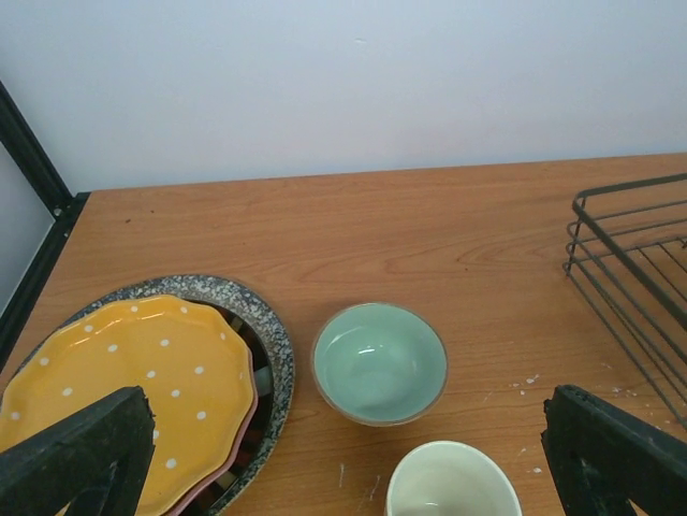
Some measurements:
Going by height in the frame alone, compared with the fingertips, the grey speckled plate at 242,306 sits higher.
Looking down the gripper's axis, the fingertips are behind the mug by 135 mm.
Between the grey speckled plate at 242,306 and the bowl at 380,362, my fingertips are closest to the bowl.
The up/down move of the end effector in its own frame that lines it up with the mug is 196 mm down.
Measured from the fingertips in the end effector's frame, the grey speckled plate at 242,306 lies 114 mm left, 171 mm down and 327 mm forward.
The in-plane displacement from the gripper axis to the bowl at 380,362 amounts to 35 mm right and 191 mm down.
